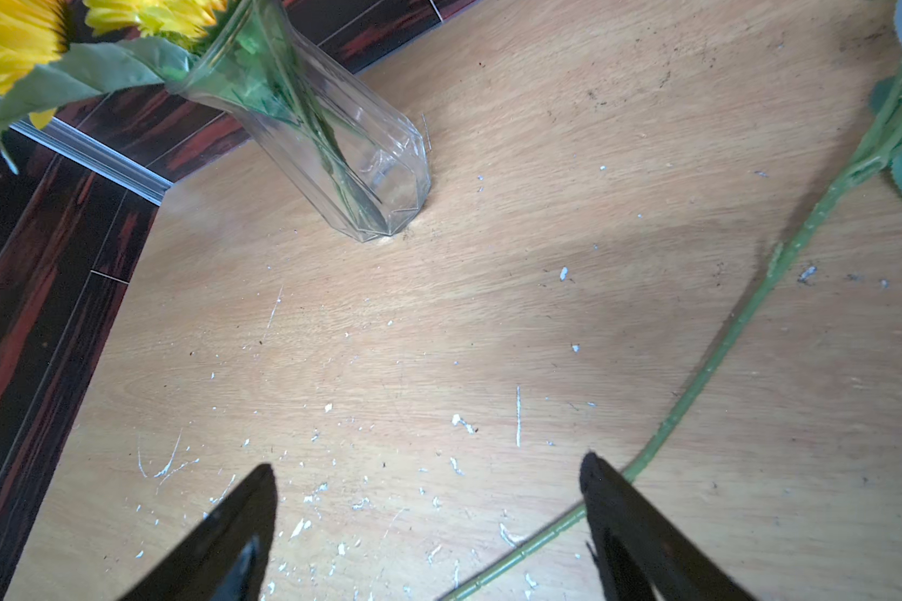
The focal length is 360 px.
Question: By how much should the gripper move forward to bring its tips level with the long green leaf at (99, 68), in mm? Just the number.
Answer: 146

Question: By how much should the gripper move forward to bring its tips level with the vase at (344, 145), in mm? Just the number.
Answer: 221

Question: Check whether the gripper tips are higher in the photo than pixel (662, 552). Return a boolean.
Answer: True

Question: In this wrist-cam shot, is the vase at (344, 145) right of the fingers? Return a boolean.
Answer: False

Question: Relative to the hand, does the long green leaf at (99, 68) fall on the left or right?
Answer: left

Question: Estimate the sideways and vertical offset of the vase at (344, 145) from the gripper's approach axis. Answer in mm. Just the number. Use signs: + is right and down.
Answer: -60, -47

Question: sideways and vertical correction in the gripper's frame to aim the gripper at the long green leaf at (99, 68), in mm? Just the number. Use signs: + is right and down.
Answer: -167, -93

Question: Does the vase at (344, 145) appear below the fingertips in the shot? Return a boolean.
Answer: False

